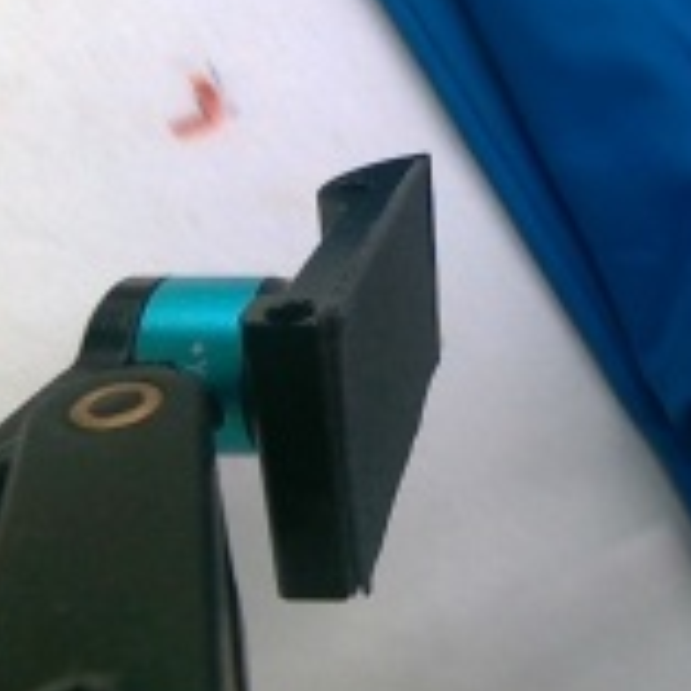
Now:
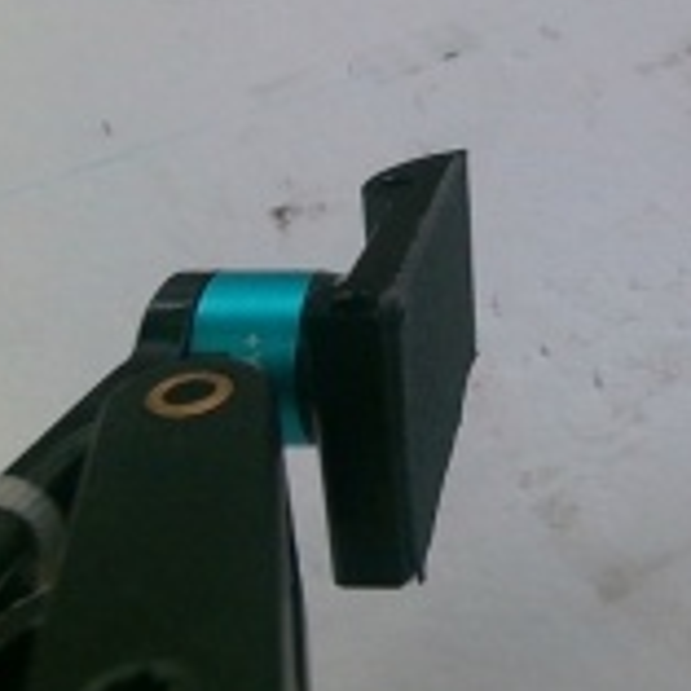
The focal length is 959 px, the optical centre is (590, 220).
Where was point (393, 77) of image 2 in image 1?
out of view
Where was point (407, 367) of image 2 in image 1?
on the gripper
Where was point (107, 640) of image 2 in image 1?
on the gripper
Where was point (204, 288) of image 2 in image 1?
on the gripper
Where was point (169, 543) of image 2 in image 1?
on the gripper
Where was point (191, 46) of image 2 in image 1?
out of view
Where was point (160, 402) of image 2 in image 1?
on the gripper
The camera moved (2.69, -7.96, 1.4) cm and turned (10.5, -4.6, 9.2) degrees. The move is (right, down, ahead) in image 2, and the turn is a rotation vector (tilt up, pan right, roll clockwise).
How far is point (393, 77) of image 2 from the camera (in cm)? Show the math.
In image 1: out of view, so can't triangulate
Estimated depth ≈ 27.3 cm
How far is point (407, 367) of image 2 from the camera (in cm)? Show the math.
In image 1: it moves with the camera, so can't triangulate
Estimated depth ≈ 8.1 cm
